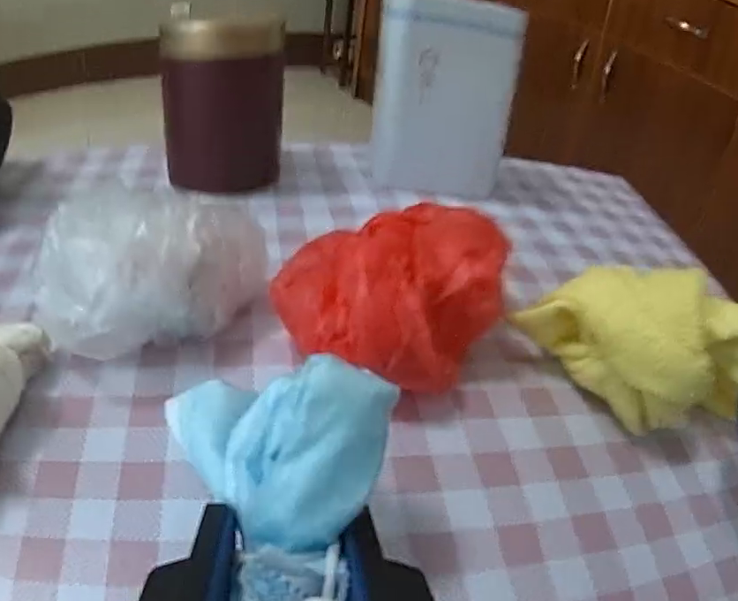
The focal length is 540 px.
Input: Depth of the table at [520, 578] from the viewer in mm? Leave out the unit.
Output: 140
Input: Checking: how far is the red plastic bag at [396, 304] from my camera right now in mm? Leave out the unit.
Output: 169
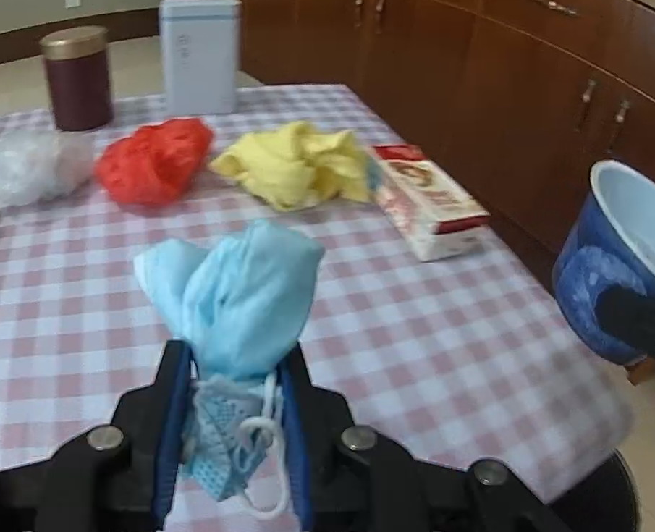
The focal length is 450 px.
Input: Depth of the pale-blue tin at [201, 57] from the viewer in mm? Leave out the unit.
Output: 403
Input: Checking: how far is the long wooden sideboard at [533, 39] from my camera right now in mm? Leave out the unit.
Output: 846
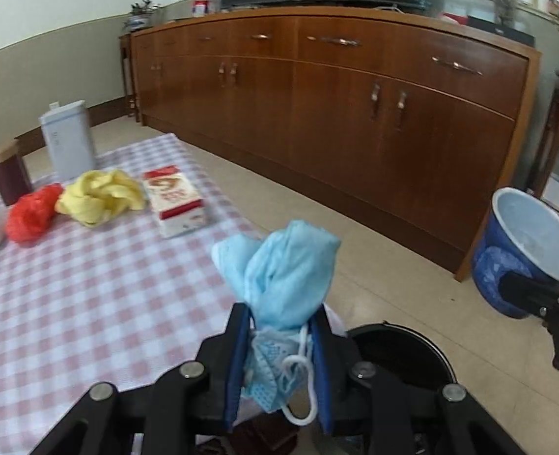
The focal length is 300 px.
Input: Depth of the checked tablecloth at [64, 295] from the viewer in mm? Leave out the unit.
Output: 235
Input: Checking: how far is the red bag at [32, 219] from my camera right now in mm? Leave out the unit.
Output: 286
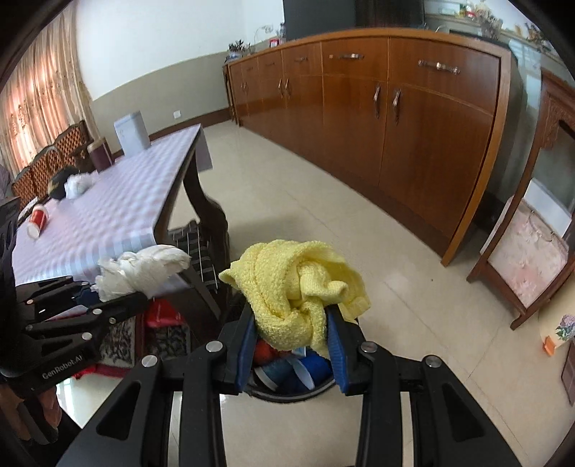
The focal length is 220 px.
Input: Depth of the tissue at [144, 266] from the viewer in mm? Leave out the unit.
Output: 142
Input: Checking: how far is the white box at [131, 131] from my camera right now in mm? Leave out the unit.
Output: 436
